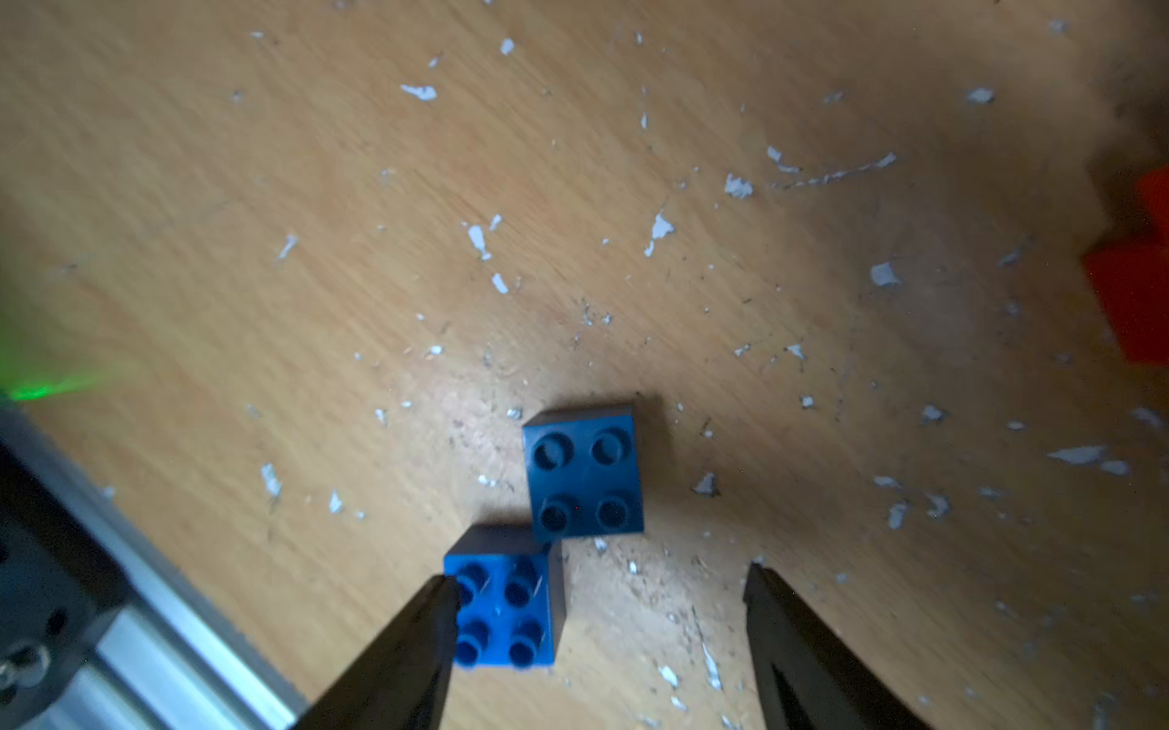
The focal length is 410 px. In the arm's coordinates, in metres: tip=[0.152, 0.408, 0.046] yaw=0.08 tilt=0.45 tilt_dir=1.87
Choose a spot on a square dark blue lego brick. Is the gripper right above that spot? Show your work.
Square dark blue lego brick: pixel (509, 569)
Where the gripper would land: (604, 526)
Gap right in the picture ~ -0.026 m
Gap up in the picture ~ -0.006 m
Picture right, in the arm's axes = (cos(yaw), sin(yaw)) = (cos(0.08), sin(0.08)) = (0.997, 0.080)
Picture up, in the arm's axes = (-sin(yaw), cos(yaw)) = (-0.080, 0.997)
Move = gap right * picture right + gap up * picture up = -0.026 * (0.997, 0.080) + (-0.006) * (-0.080, 0.997) = (-0.025, -0.008) m
Target = tip + move = (0.152, 0.408) + (-0.025, -0.008) = (0.127, 0.400) m
Distance to move = sqrt((-0.025)**2 + (-0.008)**2) = 0.026 m
Lined up (within 0.02 m)? 0.026 >= 0.02, so no
